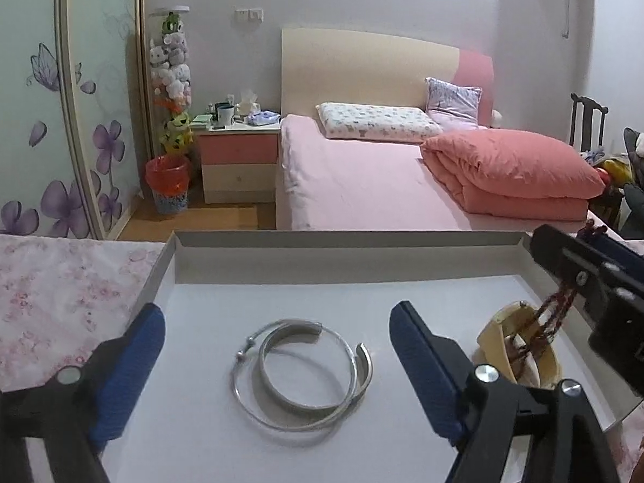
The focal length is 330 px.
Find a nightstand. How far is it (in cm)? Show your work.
Location: (239, 155)
Opposite edges: (236, 122), (237, 202)
Size in the image = sqrt((237 - 236)**2 + (202 - 122)**2) = 80 px
Actual size ~ 45.7 cm
Depth = focal length * actual size / size in the image = 330 * 45.7 / 80 = 188.5 cm
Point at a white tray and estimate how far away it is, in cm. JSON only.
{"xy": [190, 463], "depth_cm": 12.6}
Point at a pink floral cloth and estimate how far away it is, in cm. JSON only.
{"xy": [4, 309], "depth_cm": 20.1}
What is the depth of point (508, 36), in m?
1.68
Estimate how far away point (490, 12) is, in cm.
161.4
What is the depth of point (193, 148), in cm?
189.2
